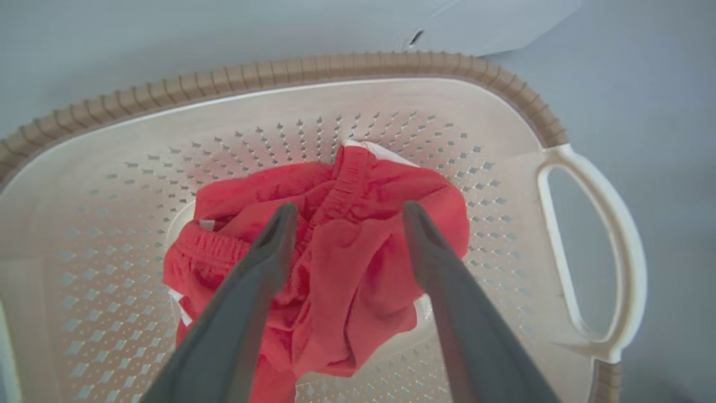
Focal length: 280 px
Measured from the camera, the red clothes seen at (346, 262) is 134mm away.
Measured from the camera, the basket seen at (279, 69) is 133mm away.
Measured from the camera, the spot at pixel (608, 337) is 148mm away.
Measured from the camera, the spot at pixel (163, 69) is 163mm away.
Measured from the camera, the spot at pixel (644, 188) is 331mm away.
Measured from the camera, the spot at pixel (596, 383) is 150mm away.
